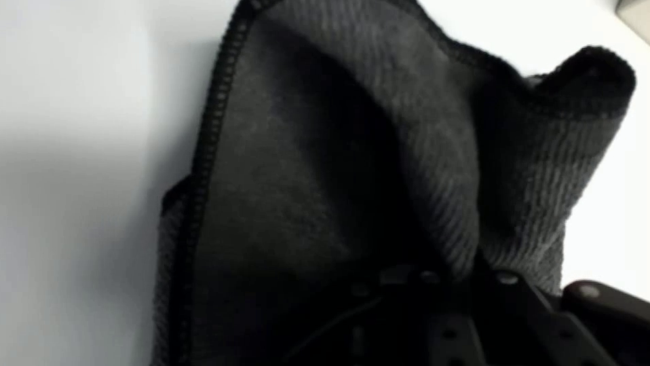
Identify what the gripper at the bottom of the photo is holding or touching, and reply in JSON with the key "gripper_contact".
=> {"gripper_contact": "dark grey cloth"}
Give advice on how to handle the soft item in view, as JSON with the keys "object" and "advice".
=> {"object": "dark grey cloth", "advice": "Pinch a raised fold or a stitched edge firmly, then lift slowly so it does not slip or snag."}
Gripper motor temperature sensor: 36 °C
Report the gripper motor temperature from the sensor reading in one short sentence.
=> The gripper motor temperature is 36 °C.
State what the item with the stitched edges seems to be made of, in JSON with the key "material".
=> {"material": "fabric"}
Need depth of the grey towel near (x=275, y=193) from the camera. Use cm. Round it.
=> 14
